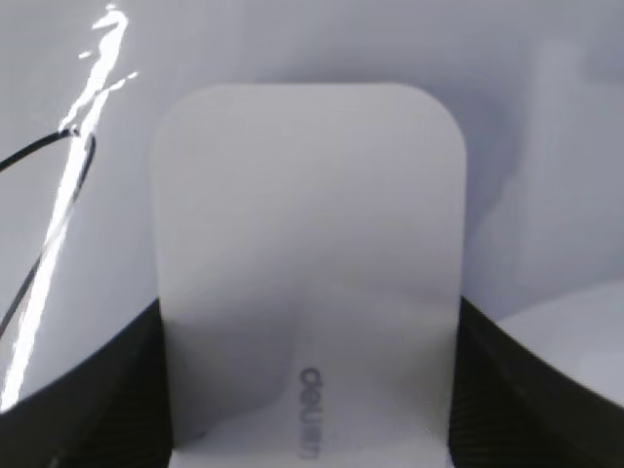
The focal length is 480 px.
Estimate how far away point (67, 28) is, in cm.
13.3
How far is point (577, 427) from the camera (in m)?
0.07
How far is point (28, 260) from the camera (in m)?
0.16
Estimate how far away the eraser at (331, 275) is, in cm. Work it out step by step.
Actual size ~ 6.1 cm
Edge pixels: (158, 275), (460, 275)
Apparent size = 460 - 158 = 302 px
Distance = focal length * actual size / apparent size = 480 * 6.1 / 302 = 9.7 cm
